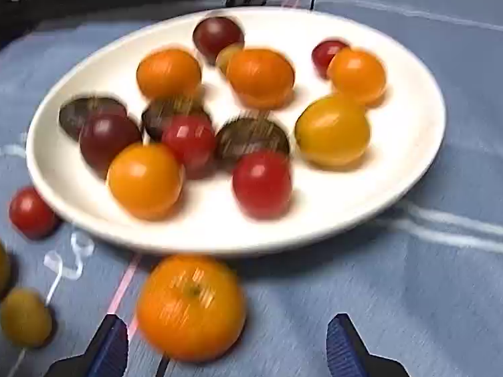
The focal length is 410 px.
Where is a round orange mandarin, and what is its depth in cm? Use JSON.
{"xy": [191, 306], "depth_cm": 14.8}
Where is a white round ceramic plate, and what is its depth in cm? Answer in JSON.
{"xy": [414, 158], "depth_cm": 19.0}
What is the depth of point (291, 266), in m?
0.187
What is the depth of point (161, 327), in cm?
14.8
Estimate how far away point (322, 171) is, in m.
0.221
